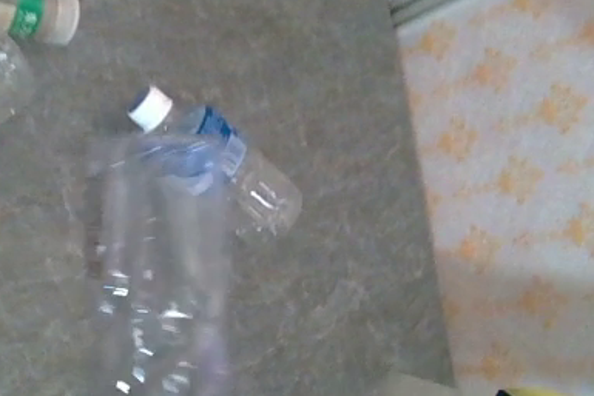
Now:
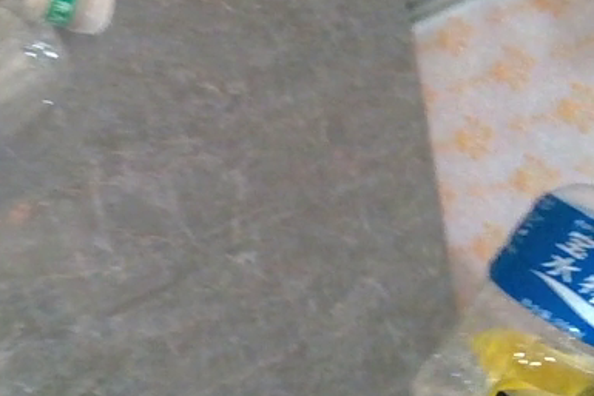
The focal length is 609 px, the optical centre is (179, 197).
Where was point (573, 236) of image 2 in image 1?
moved
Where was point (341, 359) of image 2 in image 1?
[321, 362]
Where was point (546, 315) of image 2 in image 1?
moved
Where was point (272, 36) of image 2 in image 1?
[249, 43]
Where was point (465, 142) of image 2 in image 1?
[450, 145]
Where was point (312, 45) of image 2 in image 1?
[291, 51]
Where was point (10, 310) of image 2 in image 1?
out of view
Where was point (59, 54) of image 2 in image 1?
[18, 64]
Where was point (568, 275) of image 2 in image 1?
moved
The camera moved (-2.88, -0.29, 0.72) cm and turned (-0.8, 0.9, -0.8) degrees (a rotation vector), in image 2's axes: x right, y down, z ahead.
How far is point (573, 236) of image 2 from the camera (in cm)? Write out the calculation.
Same point in image 1: it moved, so can't triangulate
Depth ≈ 25.0 cm
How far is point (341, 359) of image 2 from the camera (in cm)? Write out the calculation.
Same point in image 1: (321, 362)
Lens distortion: small
Corrected for the turn = (321, 362) rotated by (0.8, -0.9, 0.8) degrees = (308, 354)
Shift in x = 308 − 341 = -33 px
Pixels from centre = 308 − 179 = 129 px
Depth = (focal length × move right − pixels from centre × move ahead) / shift = (609 × (-2.88) − 129 × 0.72) / (-33) = (-1753.92 − 92.88) / (-33) = -1846.8 / (-33) = 56.0 cm
